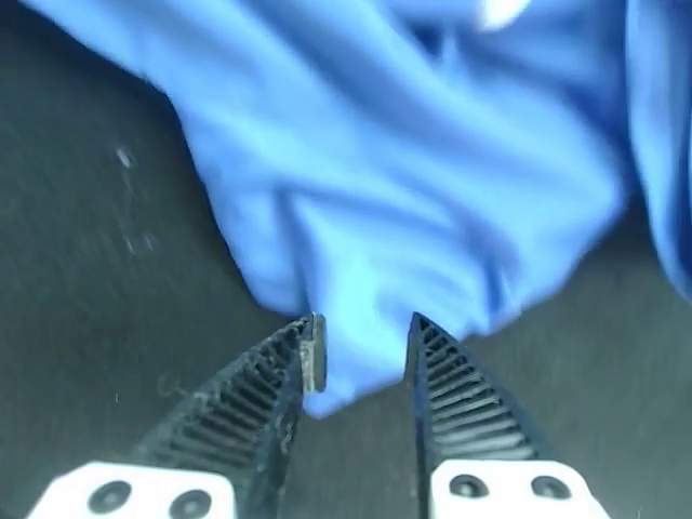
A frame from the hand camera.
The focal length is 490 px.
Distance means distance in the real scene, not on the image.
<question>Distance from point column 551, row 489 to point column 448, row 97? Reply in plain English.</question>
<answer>They're about 4.8 inches apart.</answer>
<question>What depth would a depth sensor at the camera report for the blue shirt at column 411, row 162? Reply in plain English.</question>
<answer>Maybe 6.8 inches.</answer>
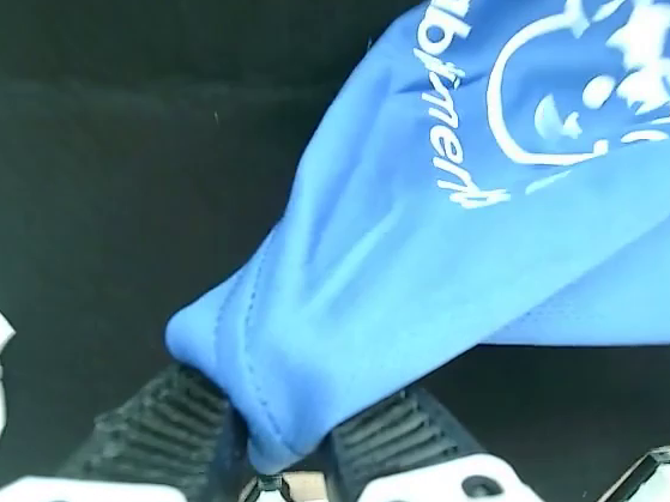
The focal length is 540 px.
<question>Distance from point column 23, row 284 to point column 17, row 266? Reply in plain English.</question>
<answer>They're about 0.4 inches apart.</answer>
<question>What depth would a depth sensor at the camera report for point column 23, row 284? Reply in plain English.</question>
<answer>Maybe 10.0 inches.</answer>
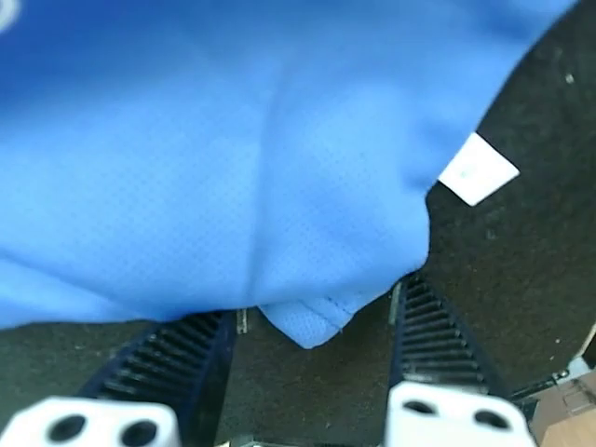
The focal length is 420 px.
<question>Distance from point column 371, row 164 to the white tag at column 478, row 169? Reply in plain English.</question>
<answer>They're about 1.3 inches apart.</answer>
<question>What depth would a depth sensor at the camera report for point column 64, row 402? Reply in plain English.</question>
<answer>Maybe 2.9 inches.</answer>
